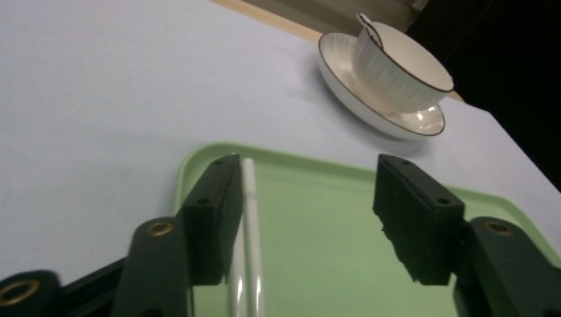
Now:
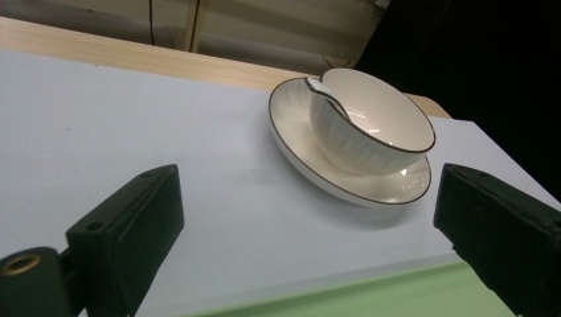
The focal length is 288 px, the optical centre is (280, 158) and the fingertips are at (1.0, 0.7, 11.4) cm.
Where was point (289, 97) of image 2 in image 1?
[332, 46]
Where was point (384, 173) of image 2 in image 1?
[404, 111]
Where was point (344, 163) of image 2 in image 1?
[374, 95]
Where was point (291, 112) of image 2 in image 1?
[333, 59]
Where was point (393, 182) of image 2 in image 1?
[411, 123]
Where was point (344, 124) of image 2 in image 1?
[382, 56]
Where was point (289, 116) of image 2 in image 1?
[331, 61]
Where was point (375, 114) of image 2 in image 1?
[406, 60]
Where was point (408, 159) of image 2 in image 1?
[429, 94]
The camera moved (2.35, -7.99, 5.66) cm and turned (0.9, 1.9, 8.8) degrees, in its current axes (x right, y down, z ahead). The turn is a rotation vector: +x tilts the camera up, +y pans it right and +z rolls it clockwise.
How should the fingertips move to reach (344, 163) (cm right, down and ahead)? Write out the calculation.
In image 1: (374, 95)
Lens distortion: small
Without the rotation = (374, 95) rotated by (-0.9, -1.9, -8.8) degrees = (353, 88)
Parallax in y = 88 − 163 = -75 px
Pixels from centre = 88 − 158 = -70 px
Depth = (focal length × move down − pixels from centre × move ahead) ÷ parallax = (288 × (-7.99) − (-70) × 5.66) ÷ (-75) = (-2301.12 − (-396.2)) ÷ (-75) = -1904.92 ÷ (-75) = 25.4 cm
Right of the camera = (x − centre x) × depth ÷ focal length = (344 − 280) × 25.4 ÷ 288 = 5.6 cm
Down from the camera = (y − centre y) × depth ÷ focal length = (163 − 158) × 25.4 ÷ 288 = 0.4 cm
From the fingertips = (right, down, depth) − fingertips = (5.6, 0.4, 25.4) − (1.0, 0.7, 11.4) = (4.6, -0.3, 14.0) cm
Between the fingers? no
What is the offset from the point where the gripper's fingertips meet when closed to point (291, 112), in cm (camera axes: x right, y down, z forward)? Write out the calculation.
In image 1: (333, 59)
Lens distortion: small
Without the rotation = (333, 59) rotated by (-0.9, -1.9, -8.8) degrees = (308, 58)
Parallax in y = 58 − 112 = -54 px
Pixels from centre = 58 − 158 = -100 px
Depth = (focal length × move down − pixels from centre × move ahead) ÷ parallax = (288 × (-7.99) − (-100) × 5.66) ÷ (-54) = (-2301.12 − (-566)) ÷ (-54) = -1735.12 ÷ (-54) = 32.1 cm
Right of the camera = (x − centre x) × depth ÷ focal length = (291 − 280) × 32.1 ÷ 288 = 1.2 cm
Down from the camera = (y − centre y) × depth ÷ focal length = (112 − 158) × 32.1 ÷ 288 = -5.1 cm
From the fingertips = (right, down, depth) − fingertips = (1.2, -5.1, 32.1) − (1.0, 0.7, 11.4) = (0.2, -5.8, 20.7) cm
Between the fingers? no
